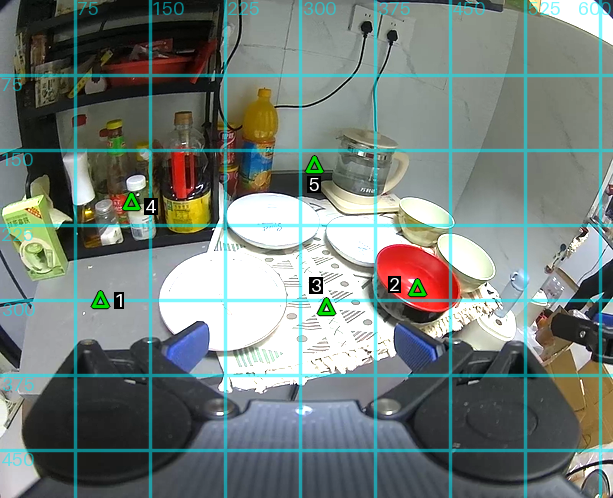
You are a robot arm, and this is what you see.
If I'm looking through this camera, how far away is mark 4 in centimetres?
about 49.0 cm
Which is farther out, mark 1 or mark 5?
mark 5
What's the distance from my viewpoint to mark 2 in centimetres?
about 53.6 cm
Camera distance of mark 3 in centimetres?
about 49.2 cm
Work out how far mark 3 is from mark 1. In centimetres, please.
about 41.0 cm
